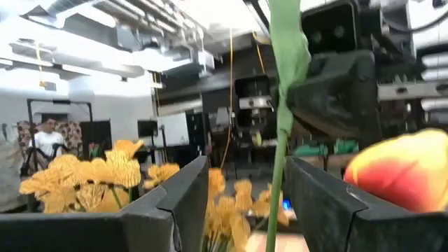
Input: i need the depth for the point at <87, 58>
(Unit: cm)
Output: About 383.4 centimetres.
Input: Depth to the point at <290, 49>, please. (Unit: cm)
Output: I'd estimate 13.0 centimetres.
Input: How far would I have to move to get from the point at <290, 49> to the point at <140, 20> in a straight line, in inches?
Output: Somewhere around 146.2 inches.
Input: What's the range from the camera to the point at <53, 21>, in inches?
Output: Approximately 103.4 inches.
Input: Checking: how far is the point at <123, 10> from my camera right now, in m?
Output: Depth: 3.042 metres.
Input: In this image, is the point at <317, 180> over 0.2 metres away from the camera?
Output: No.
